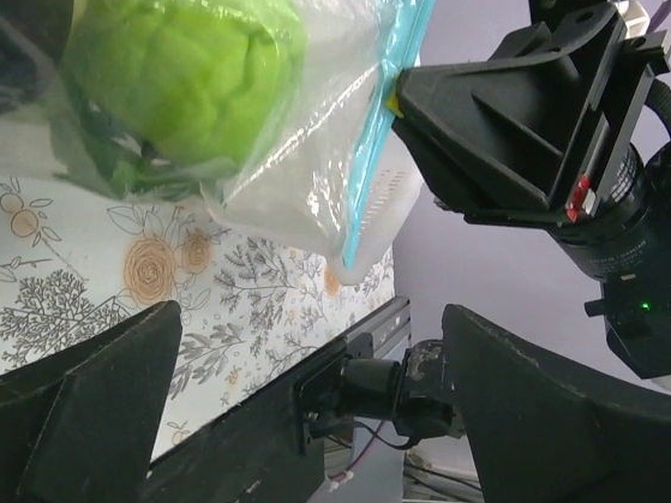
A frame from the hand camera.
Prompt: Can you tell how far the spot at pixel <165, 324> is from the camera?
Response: Depth: 13.4cm.

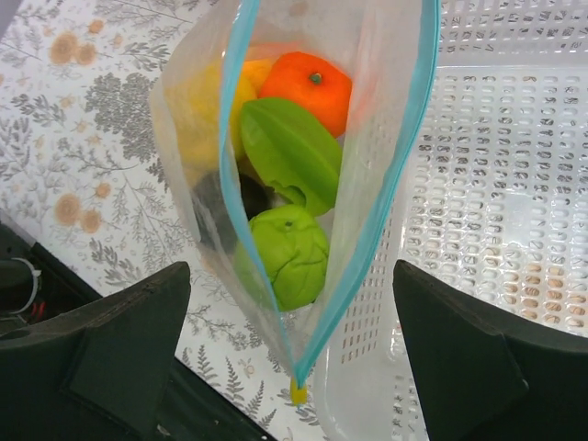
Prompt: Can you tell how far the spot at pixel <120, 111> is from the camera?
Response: Depth: 43.3cm.

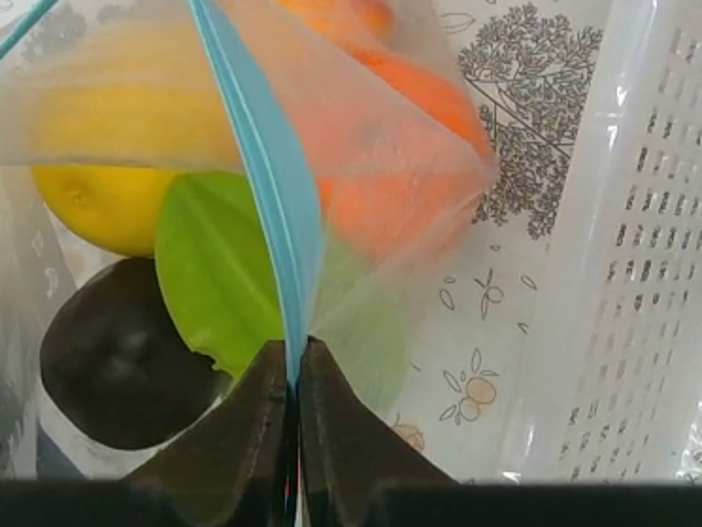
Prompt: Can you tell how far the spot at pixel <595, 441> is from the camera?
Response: Depth: 22.7cm.

